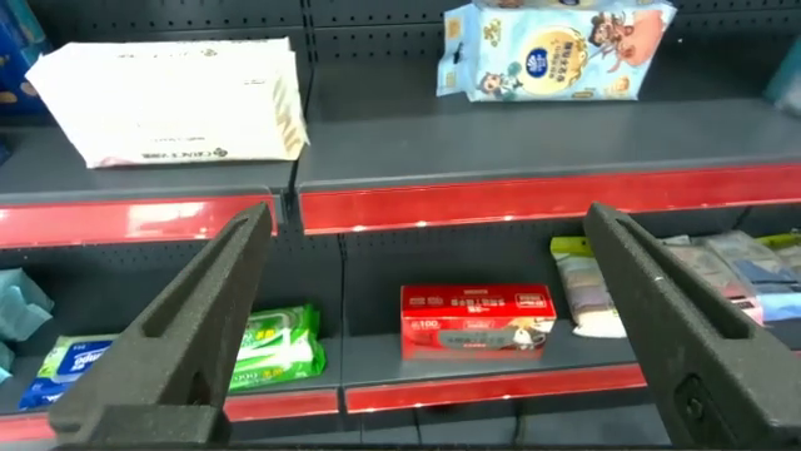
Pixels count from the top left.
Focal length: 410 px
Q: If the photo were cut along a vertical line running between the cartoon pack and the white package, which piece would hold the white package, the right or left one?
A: left
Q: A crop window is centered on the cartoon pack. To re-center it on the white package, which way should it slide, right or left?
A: left
